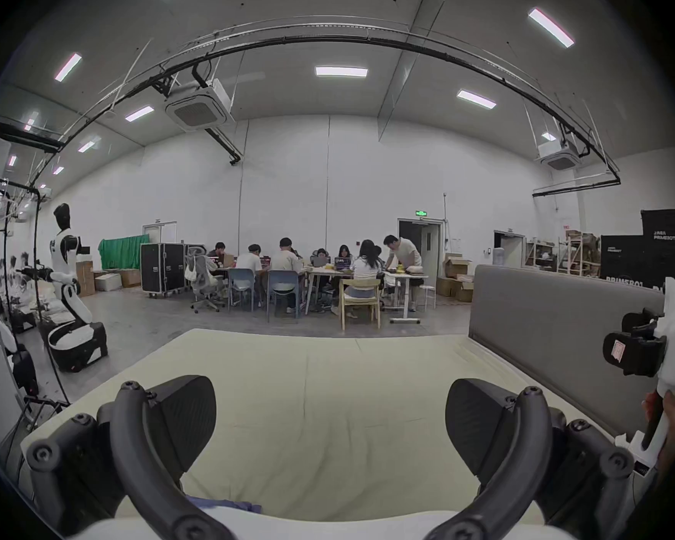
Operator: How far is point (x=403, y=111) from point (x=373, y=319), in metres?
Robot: 5.97 metres.
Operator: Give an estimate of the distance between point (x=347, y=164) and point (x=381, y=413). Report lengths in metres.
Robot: 6.28 metres.
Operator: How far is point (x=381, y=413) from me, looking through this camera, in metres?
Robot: 0.64 metres.
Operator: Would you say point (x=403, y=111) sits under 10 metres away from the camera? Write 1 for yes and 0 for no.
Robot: 1
